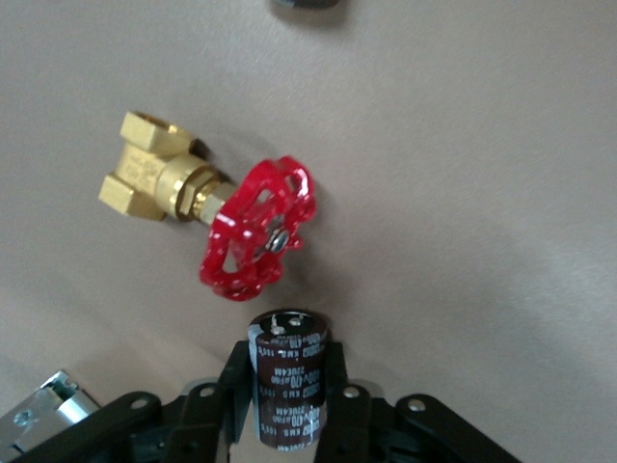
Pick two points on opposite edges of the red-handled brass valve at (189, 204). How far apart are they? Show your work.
Real span ≈ 7.3 cm
Opposite edges: (106, 177), (301, 241)
Apparent span = √((301 − 106)² + (241 − 177)²) = 205 px
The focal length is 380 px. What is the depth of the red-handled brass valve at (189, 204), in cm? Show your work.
Distance from the camera = focal length × real span / apparent span = 380 × 7.3 / 205 = 13.5 cm
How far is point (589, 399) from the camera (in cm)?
15.5
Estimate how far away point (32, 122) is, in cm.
15.1
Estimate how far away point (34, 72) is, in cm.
14.7
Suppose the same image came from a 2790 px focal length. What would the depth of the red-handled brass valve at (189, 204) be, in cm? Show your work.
Distance from the camera = focal length × real span / apparent span = 2790 × 7.3 / 205 = 99.4 cm
